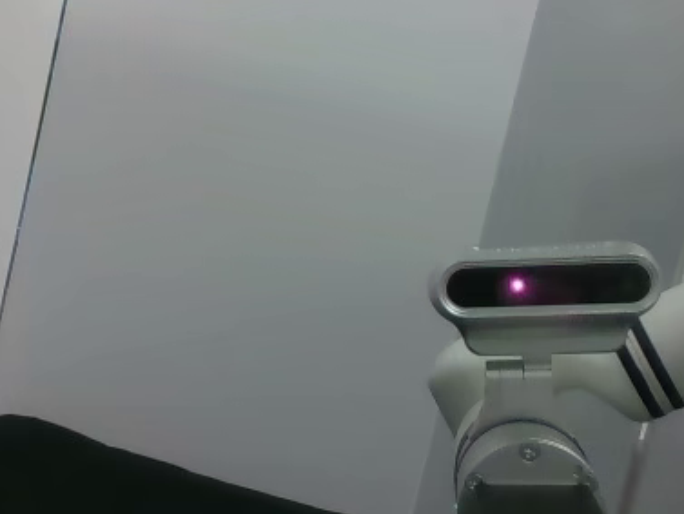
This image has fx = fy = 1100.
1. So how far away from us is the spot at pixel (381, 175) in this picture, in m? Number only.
0.92
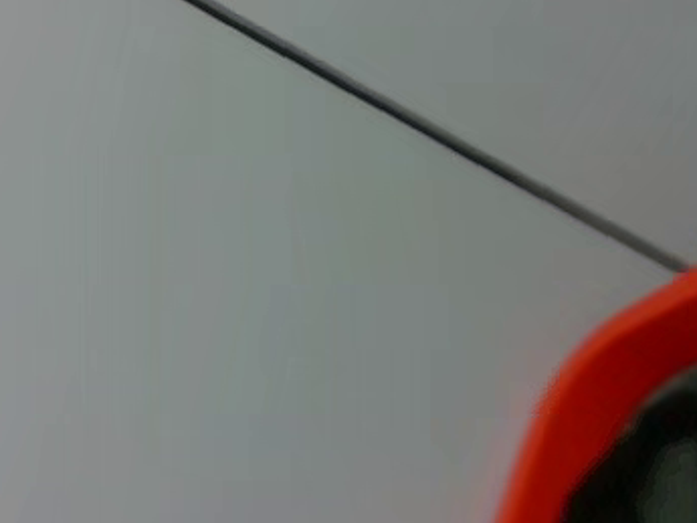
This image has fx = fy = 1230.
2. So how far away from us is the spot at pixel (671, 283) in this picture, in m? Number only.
0.34
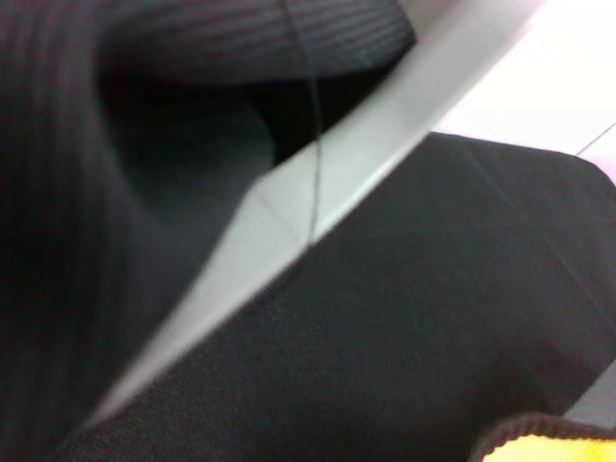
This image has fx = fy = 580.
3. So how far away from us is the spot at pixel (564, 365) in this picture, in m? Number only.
0.43
